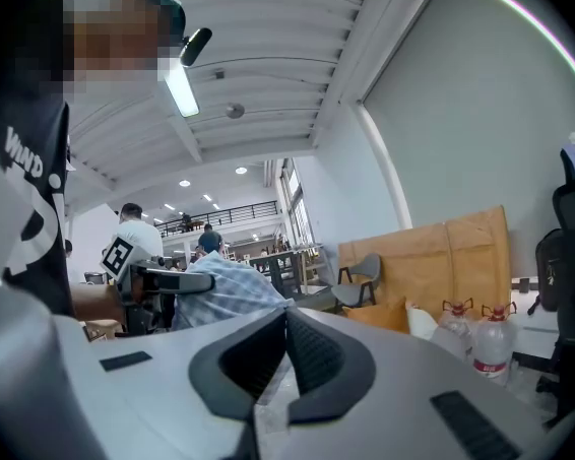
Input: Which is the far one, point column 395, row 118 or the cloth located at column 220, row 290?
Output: point column 395, row 118
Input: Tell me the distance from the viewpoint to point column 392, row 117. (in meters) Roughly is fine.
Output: 1.14 m
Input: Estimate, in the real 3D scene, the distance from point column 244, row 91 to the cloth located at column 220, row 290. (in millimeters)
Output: 2090 mm
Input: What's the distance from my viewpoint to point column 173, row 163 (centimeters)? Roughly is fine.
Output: 205 cm
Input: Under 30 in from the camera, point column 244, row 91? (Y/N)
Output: N
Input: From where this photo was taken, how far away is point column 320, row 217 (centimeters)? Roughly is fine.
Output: 298 cm
